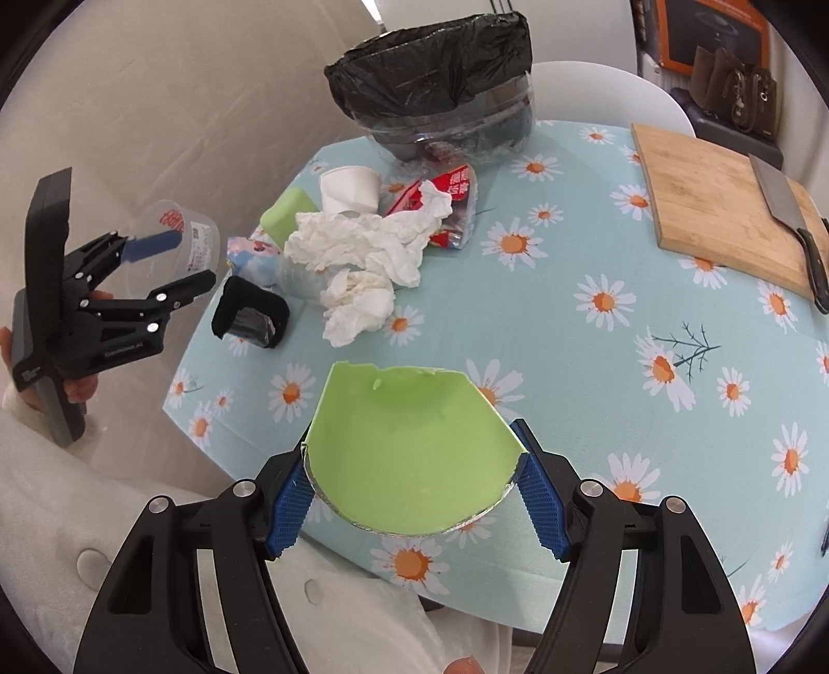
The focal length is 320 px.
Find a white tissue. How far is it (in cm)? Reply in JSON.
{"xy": [358, 300], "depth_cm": 27.4}
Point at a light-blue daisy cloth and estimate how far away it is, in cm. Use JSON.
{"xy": [669, 373], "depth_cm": 18.6}
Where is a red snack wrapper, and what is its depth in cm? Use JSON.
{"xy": [459, 183], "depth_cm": 31.9}
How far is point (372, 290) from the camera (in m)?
0.285
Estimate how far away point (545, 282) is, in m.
0.258
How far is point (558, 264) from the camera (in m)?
0.261
